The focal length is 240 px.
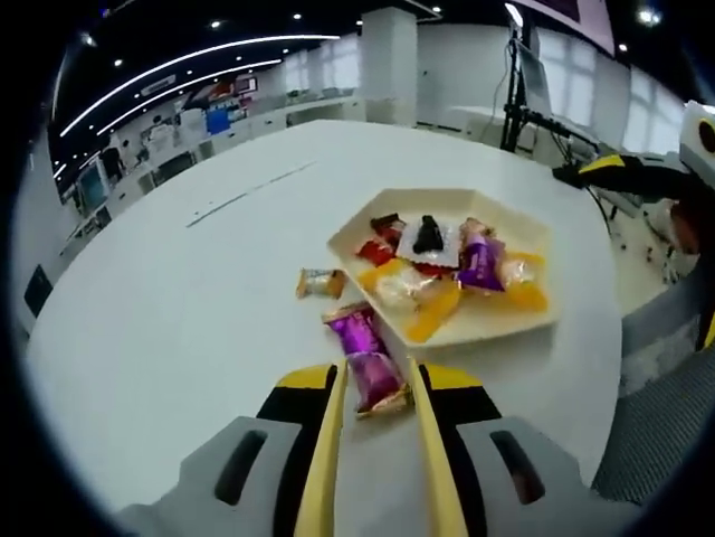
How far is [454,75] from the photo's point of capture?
10.245ft

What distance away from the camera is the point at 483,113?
1576 millimetres

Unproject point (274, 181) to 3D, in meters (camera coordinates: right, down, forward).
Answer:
(-0.191, -0.157, 0.399)

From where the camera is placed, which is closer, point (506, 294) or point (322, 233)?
point (506, 294)

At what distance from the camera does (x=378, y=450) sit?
0.107 meters

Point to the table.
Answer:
[169, 336]

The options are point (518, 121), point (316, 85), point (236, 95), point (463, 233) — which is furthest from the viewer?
point (316, 85)

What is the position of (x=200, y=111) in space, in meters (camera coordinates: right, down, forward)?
(-1.591, -1.398, 1.350)

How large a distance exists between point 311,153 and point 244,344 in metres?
0.493

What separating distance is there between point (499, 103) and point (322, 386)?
460.9 centimetres

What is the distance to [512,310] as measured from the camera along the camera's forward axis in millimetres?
164

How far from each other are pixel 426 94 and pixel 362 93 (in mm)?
1251

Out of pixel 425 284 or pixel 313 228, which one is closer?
pixel 425 284

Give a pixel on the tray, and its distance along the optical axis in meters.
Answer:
(491, 323), 0.163 meters

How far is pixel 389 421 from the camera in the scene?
4.76 inches

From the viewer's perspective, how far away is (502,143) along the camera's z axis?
4.503 ft

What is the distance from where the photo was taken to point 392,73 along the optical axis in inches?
116.49

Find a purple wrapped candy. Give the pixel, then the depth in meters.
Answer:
(366,359), 0.134 meters

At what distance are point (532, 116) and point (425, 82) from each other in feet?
14.386

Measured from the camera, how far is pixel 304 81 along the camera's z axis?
167.95 inches
